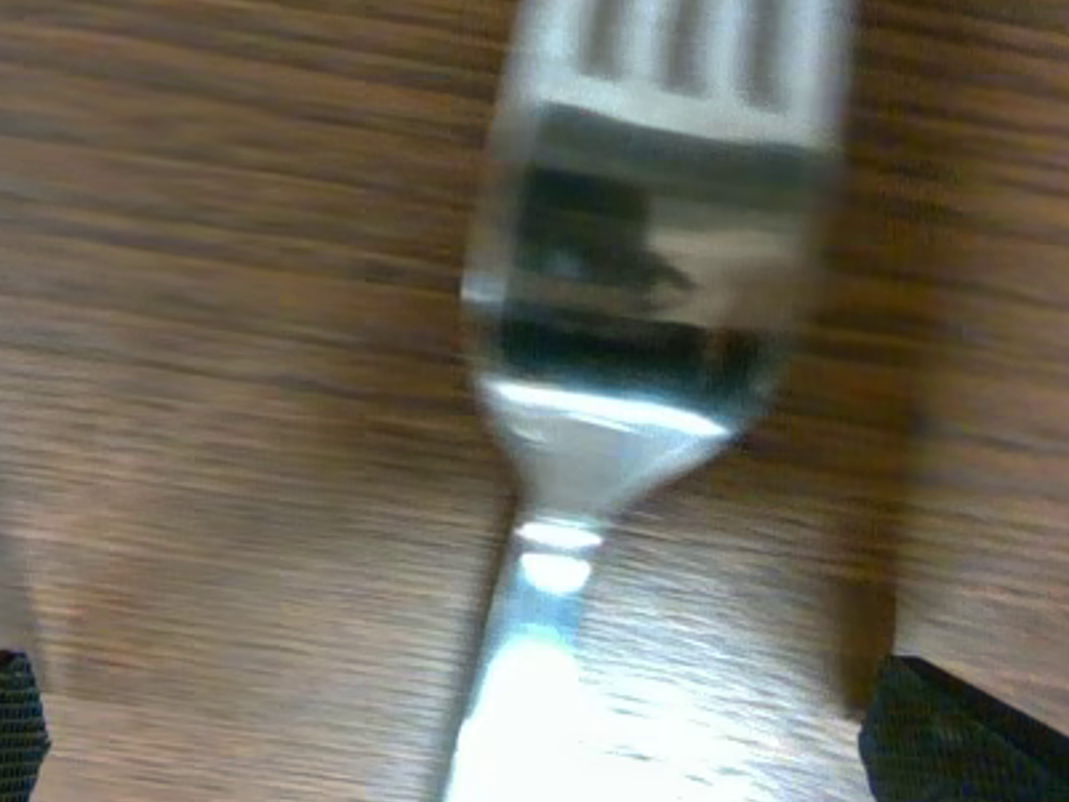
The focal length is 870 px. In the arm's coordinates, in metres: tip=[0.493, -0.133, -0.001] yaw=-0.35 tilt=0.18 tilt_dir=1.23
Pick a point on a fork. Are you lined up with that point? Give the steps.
Fork: at (667, 126)
Where the gripper would land: (441, 669)
Offset right in the image ≈ 0.019 m
Offset up in the image ≈ 0.060 m
Image right, in the arm's axes = (cos(yaw), sin(yaw)) = (cos(-0.35), sin(-0.35)) = (0.939, -0.343)
Image up, in the arm's axes = (-sin(yaw), cos(yaw)) = (0.343, 0.939)
Move = offset right × image right + offset up × image up = 0.019 × (0.939, -0.343) + 0.060 × (0.343, 0.939) = (0.038, 0.050) m
New position = tip + move = (0.493, -0.133) + (0.038, 0.050) = (0.531, -0.083) m
Length of the move = √(0.038² + 0.050²) = 0.063 m
Lined up (within 0.02 m)? 0.063 ≥ 0.02, so no
